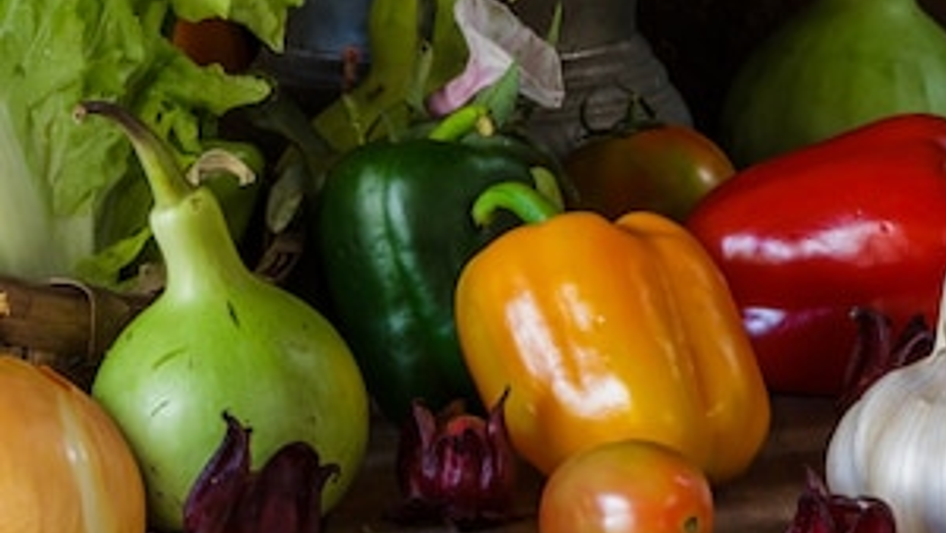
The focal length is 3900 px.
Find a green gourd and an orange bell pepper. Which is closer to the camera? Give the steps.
Green gourd: at (859, 11), depth ~ 131.3 cm
Orange bell pepper: at (613, 342), depth ~ 111.1 cm
Compare the depths: 111.1 < 131.3
Answer: orange bell pepper
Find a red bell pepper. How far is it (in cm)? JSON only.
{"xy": [852, 241], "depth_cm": 119.7}
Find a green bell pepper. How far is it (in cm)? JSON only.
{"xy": [414, 250], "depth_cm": 115.2}
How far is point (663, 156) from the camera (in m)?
1.244
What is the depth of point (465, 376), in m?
1.162
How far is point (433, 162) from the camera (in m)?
1.158
